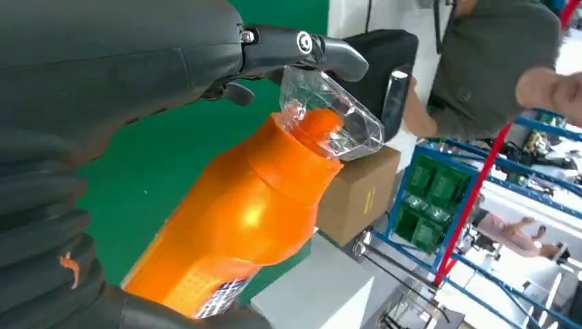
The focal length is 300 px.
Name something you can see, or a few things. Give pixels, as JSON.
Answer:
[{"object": "cap", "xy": [329, 116]}]

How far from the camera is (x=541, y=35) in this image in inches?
30.48
